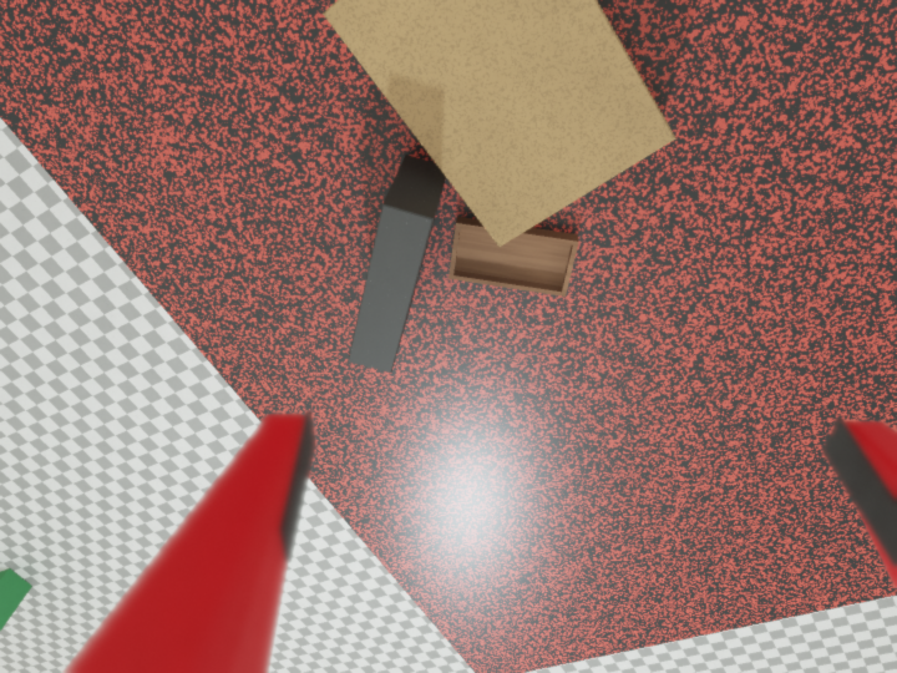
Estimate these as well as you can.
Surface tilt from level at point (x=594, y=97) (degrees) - 0 degrees
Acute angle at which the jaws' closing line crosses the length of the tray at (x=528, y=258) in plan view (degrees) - 5 degrees
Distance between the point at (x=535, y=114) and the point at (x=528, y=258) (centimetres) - 12.0 cm
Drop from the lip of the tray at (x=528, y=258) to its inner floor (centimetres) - 0.8 cm
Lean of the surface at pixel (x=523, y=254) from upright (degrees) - 90 degrees
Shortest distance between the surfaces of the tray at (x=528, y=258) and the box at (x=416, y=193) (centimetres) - 1.5 cm
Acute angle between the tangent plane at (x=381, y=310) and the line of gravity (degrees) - 90 degrees
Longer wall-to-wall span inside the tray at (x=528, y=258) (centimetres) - 7.8 cm
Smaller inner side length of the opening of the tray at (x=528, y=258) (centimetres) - 3.7 cm
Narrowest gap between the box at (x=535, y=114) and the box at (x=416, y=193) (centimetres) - 0.8 cm
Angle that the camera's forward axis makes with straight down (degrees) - 34 degrees
